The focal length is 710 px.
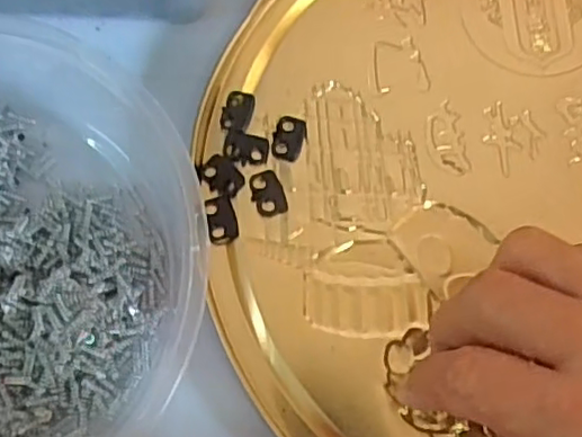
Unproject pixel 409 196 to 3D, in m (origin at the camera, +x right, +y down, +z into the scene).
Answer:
(0.048, -0.009, 0.291)

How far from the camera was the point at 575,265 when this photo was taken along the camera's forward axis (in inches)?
8.84

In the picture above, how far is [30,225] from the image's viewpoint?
27.7 cm

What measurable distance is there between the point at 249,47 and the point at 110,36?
0.200 ft

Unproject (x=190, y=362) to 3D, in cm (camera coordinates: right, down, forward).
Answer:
(-3.8, 5.5, 27.2)

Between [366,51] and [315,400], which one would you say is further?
[366,51]

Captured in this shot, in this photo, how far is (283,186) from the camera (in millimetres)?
293

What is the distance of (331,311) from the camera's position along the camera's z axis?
277mm

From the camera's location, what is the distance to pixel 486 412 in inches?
8.29

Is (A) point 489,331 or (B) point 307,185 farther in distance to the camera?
(B) point 307,185

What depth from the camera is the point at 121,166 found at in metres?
0.293

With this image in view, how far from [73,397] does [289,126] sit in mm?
136

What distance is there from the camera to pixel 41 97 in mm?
303

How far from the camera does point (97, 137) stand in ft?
0.973

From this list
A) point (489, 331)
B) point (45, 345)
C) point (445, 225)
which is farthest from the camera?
point (445, 225)

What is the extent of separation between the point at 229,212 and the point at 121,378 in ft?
0.251

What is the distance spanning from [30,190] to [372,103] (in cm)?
14.5

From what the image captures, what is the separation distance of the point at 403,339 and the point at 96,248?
0.123 metres

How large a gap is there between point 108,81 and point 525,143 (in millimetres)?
178

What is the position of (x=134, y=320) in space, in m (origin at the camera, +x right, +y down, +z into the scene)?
(-0.058, 0.038, 0.267)

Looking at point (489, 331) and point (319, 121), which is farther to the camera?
point (319, 121)

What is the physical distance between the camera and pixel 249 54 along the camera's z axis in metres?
0.308

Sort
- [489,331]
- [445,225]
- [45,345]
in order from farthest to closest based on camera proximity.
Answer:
1. [445,225]
2. [45,345]
3. [489,331]
